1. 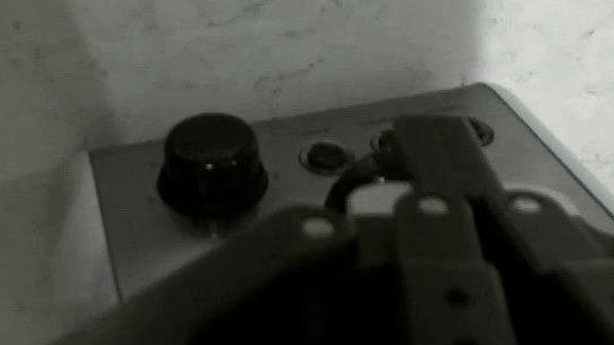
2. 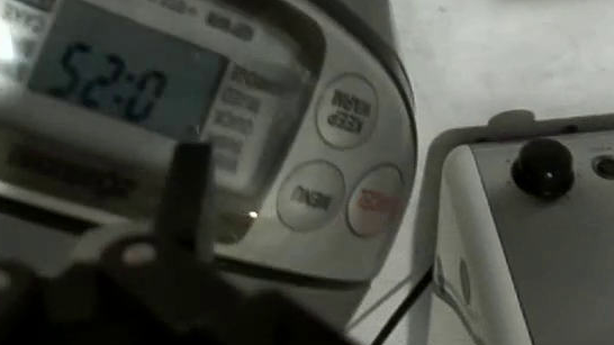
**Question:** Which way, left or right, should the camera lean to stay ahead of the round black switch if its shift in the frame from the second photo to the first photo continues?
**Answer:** left

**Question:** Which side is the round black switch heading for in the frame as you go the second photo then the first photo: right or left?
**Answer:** left

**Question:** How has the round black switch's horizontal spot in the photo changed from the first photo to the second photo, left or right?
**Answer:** right

